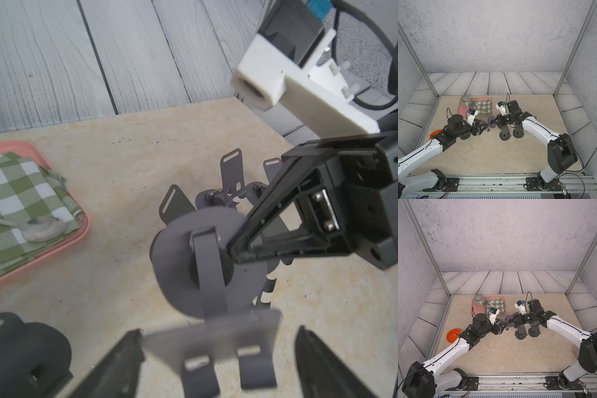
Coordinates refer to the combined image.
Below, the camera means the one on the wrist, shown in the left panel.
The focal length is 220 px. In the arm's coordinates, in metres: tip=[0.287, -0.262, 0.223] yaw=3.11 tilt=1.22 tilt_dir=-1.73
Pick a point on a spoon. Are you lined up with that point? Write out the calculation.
Spoon: at (42, 229)
Going straight down, the gripper lands at: (151, 391)
Offset right in the picture: about -0.170 m
Offset up in the picture: about 0.152 m
Picture right, in the arm's axes = (cos(yaw), sin(yaw)) = (cos(3.11), sin(3.11)) = (-1.000, 0.032)
Picture up, in the arm's axes = (-sin(yaw), cos(yaw)) = (-0.032, -1.000)
Move = offset right * picture right + offset up * picture up = -0.170 * (-1.000, 0.032) + 0.152 * (-0.032, -1.000) = (0.165, -0.157) m
Target = tip + move = (0.287, -0.262) + (0.165, -0.157) = (0.452, -0.419) m
Distance to move = sqrt(0.165^2 + (-0.157)^2) = 0.228 m
Lined up (within 0.02 m)? 0.228 >= 0.02, so no
